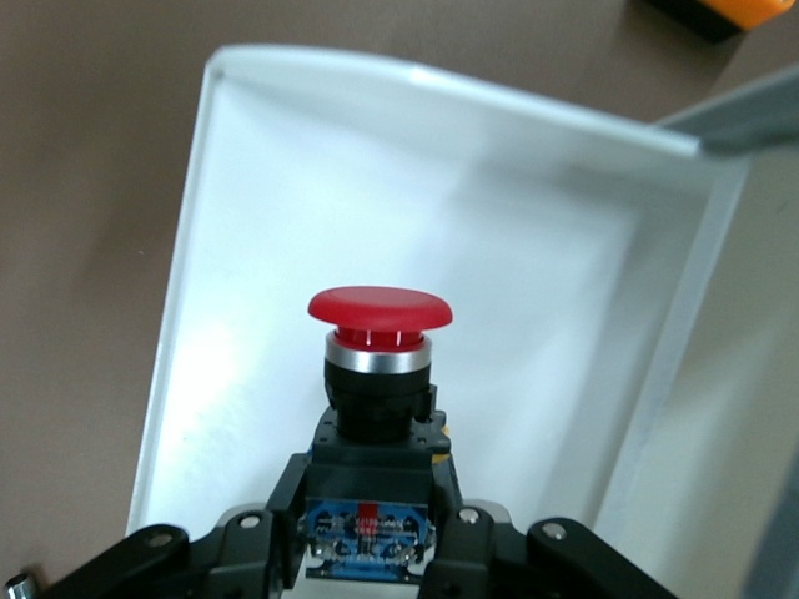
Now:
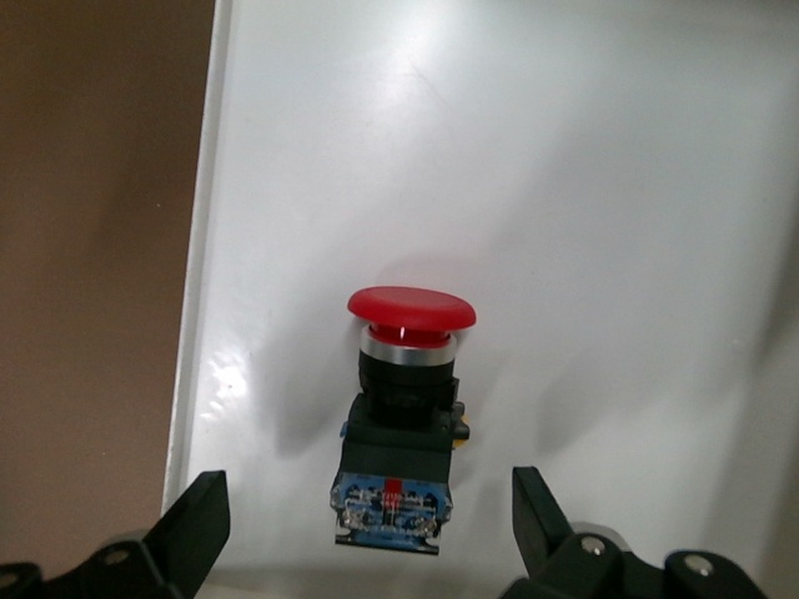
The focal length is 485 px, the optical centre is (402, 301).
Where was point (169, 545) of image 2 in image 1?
on the gripper
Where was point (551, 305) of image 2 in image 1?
hidden
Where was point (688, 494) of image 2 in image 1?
hidden
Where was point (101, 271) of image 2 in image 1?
[88, 301]
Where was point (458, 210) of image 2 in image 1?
hidden
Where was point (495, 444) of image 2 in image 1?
hidden
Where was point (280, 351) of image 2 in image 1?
[221, 416]
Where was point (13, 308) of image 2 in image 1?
[9, 326]
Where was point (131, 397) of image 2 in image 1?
[107, 407]
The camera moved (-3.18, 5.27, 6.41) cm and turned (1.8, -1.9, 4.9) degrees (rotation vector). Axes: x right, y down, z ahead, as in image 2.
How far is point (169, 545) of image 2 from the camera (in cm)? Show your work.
In image 1: it moves with the camera, so can't triangulate
Depth by eye: about 11.3 cm
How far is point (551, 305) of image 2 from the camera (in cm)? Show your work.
In image 1: hidden, so can't triangulate
Depth by eye: about 16.8 cm
